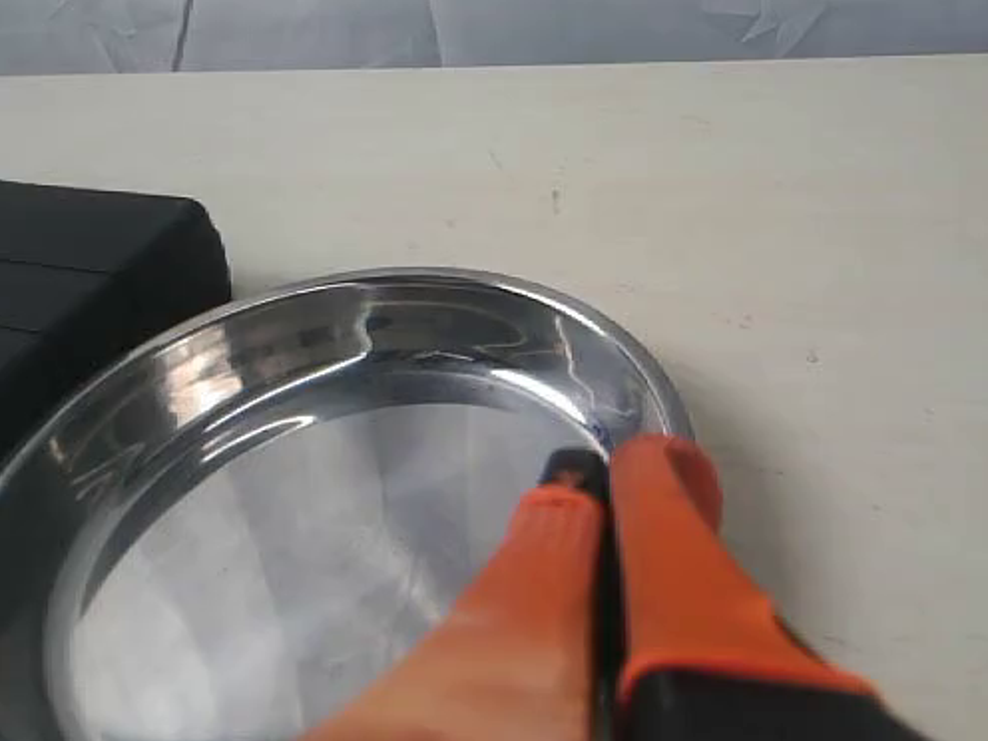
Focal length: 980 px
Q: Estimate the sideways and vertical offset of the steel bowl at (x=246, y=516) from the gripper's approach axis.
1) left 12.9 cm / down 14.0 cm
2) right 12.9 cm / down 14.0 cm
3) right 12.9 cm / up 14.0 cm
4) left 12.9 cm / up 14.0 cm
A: 1
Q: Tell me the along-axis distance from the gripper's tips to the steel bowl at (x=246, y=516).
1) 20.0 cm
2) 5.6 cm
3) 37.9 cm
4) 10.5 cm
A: 1
